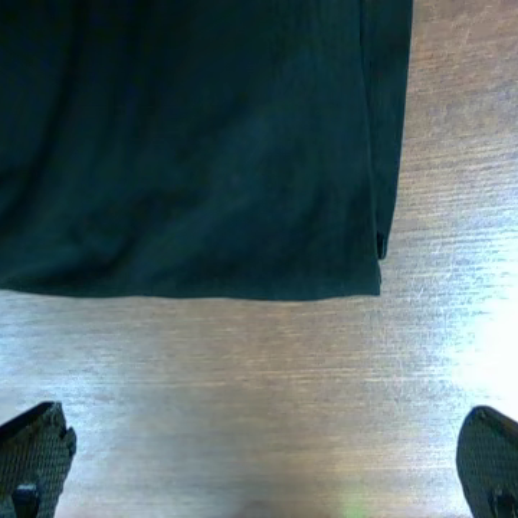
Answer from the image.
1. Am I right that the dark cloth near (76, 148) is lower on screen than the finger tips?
No.
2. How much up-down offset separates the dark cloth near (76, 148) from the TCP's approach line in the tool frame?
25 mm up.
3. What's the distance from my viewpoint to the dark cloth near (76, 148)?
About 227 mm.
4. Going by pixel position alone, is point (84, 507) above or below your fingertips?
Below.
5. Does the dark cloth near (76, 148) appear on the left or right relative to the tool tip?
Left.
